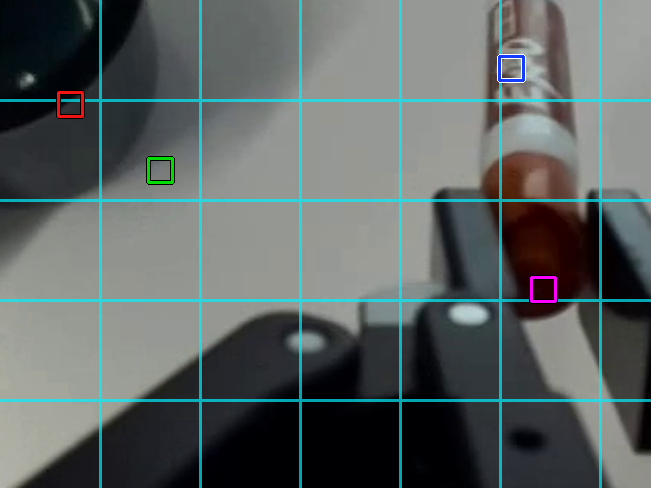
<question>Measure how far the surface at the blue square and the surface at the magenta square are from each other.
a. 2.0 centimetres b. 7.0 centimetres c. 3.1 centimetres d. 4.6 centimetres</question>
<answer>d.</answer>
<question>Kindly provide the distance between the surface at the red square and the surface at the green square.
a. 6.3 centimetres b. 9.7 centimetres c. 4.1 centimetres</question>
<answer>b.</answer>
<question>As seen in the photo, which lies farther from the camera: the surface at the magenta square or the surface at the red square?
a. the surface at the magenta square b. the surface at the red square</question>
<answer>b.</answer>
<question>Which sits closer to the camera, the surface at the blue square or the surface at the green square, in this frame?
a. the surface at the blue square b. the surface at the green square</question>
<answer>a.</answer>
